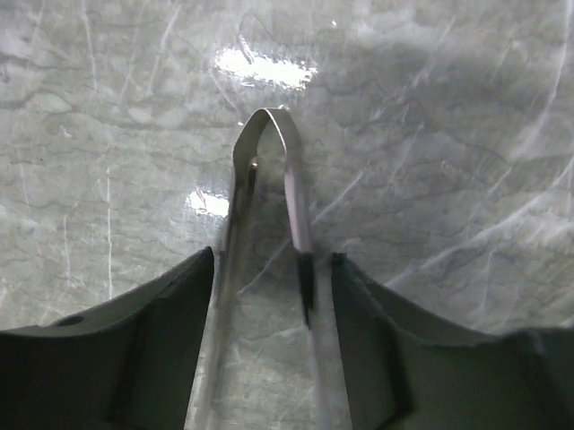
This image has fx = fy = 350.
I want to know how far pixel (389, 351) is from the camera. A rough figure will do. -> ~0.07 meters
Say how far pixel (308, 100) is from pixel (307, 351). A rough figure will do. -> ~0.12 meters
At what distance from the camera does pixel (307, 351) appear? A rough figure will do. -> ~0.17 meters
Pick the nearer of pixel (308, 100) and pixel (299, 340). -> pixel (308, 100)
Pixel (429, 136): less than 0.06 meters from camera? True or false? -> false
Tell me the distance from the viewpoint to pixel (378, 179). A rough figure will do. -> ~0.14 meters
